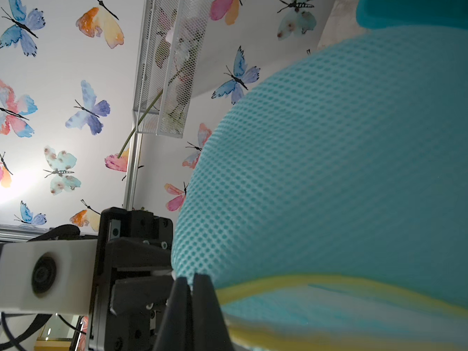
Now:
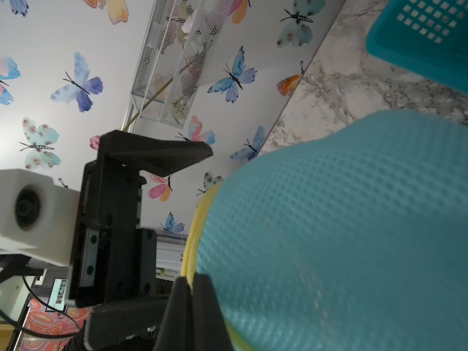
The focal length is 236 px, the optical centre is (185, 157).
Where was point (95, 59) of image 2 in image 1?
[98, 84]
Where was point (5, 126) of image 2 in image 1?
[30, 156]
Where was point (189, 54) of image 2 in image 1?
[178, 62]
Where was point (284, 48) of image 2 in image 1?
[286, 40]
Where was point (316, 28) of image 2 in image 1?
[318, 12]
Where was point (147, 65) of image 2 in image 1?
[144, 81]
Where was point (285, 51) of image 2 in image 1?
[288, 42]
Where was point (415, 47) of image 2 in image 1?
[417, 9]
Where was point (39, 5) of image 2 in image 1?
[44, 45]
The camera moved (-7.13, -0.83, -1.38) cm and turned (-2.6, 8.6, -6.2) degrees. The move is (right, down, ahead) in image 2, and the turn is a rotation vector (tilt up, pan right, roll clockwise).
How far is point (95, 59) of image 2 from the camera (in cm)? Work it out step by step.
Same point in image 1: (98, 84)
Lens distortion: small, but non-square pixels can throw off triangulation
Depth: about 59.6 cm
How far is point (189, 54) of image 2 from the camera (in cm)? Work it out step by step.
Same point in image 1: (178, 62)
Lens distortion: small, but non-square pixels can throw off triangulation
Depth: about 43.9 cm
